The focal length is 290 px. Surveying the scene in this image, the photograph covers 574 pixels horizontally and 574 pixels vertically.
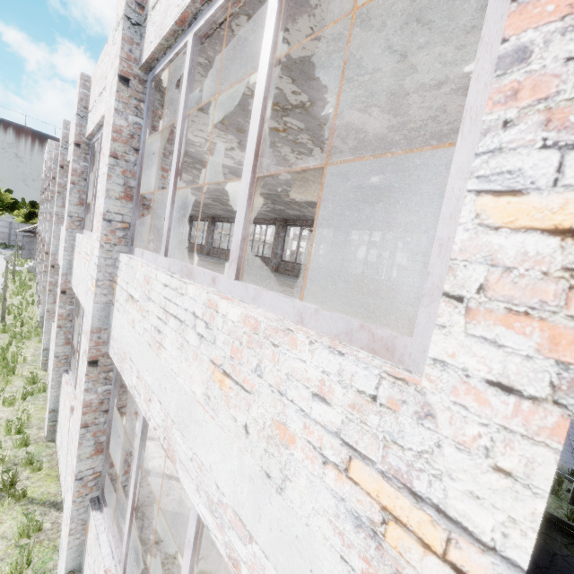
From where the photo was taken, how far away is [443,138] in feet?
14.5

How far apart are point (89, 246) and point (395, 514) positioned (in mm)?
6195

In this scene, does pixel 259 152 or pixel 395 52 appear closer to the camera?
pixel 259 152

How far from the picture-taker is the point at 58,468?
6.64 m

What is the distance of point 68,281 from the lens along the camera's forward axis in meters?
7.05

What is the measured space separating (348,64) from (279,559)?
416 cm

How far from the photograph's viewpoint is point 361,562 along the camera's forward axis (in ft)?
3.05

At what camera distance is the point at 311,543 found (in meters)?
1.08

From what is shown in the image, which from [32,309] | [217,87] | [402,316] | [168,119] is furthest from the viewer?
[32,309]

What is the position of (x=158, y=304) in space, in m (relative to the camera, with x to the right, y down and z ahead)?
(-1.10, 0.15, 2.46)

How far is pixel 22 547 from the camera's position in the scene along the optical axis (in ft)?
15.0

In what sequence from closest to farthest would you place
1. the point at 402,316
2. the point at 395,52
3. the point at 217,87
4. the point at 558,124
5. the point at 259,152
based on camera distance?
the point at 558,124 → the point at 259,152 → the point at 395,52 → the point at 217,87 → the point at 402,316

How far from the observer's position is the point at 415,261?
29656 mm

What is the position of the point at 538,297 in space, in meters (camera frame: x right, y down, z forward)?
(0.57, 0.02, 0.65)

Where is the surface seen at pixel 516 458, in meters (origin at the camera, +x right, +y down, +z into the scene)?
(0.53, 0.40, 0.66)

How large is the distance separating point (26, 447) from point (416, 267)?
104 ft

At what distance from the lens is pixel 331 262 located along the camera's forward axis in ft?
45.9

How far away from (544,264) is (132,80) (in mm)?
4427

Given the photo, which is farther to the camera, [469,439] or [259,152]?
[259,152]

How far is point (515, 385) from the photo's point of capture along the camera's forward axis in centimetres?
67

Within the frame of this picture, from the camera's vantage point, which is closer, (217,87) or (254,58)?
(254,58)

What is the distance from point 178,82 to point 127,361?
11.7ft

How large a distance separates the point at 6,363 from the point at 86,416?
33.0ft
